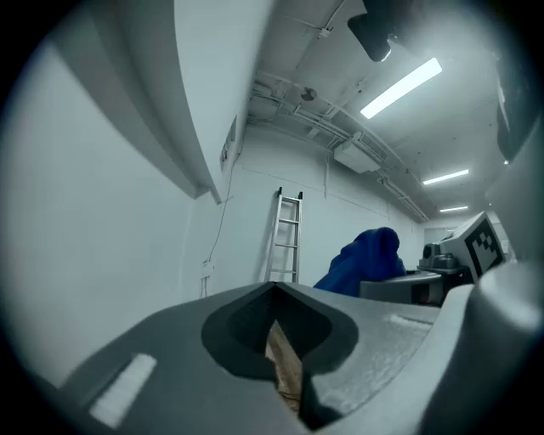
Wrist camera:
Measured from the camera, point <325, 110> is 1.7 meters away.
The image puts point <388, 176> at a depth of 2.7 meters.
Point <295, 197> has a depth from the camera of 2.2 meters.
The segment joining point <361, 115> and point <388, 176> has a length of 2.1 meters.
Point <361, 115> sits 1.5 meters from the camera.
